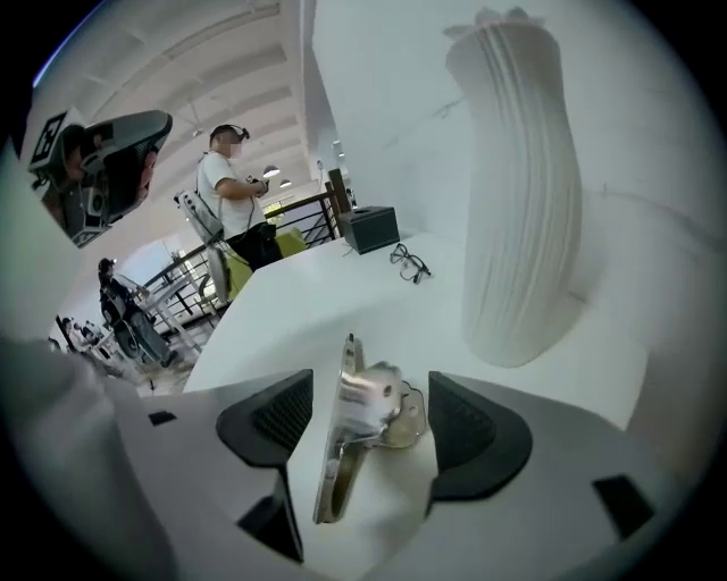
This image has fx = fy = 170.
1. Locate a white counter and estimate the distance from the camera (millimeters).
(319, 295), 330 mm
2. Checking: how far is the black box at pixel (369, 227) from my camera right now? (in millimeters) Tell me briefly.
Depth: 428 mm.
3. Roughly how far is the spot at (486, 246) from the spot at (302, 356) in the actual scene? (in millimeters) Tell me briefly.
Straight line: 232 mm.
